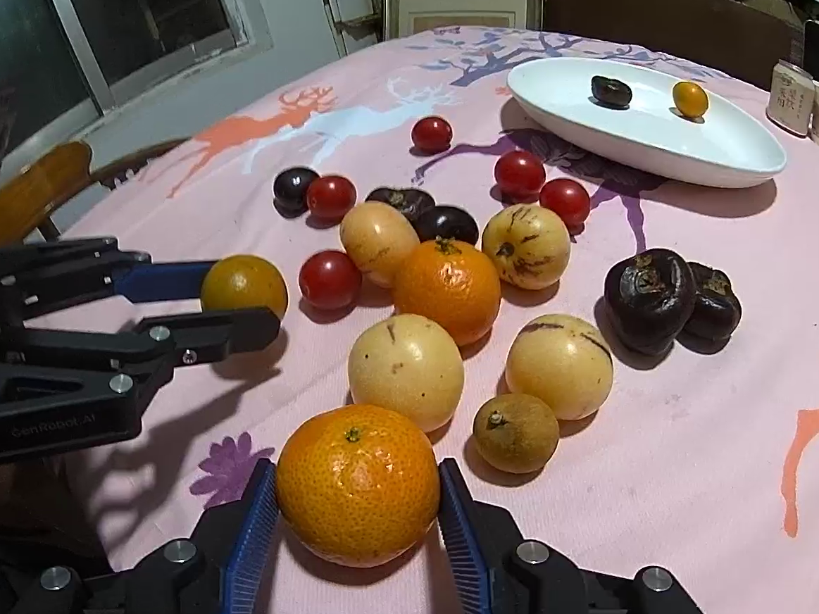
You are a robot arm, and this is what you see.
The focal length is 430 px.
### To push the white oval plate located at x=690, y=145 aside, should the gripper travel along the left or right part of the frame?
right

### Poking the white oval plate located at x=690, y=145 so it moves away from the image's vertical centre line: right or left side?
left

